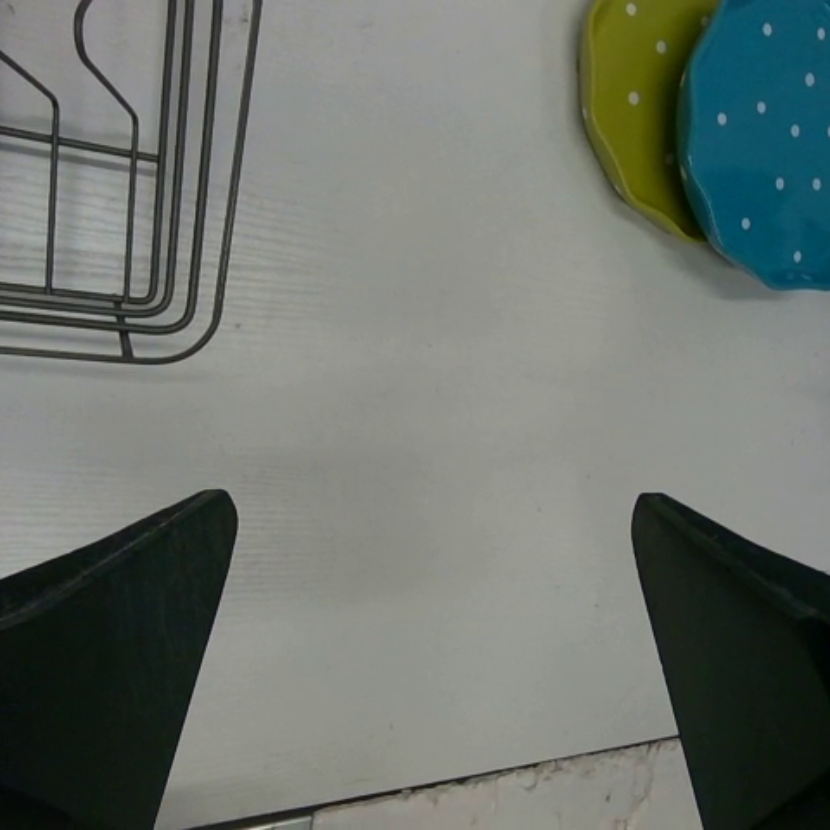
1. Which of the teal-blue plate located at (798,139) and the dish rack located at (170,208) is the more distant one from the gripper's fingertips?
teal-blue plate
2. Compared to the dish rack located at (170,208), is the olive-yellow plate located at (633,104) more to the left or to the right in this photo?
right
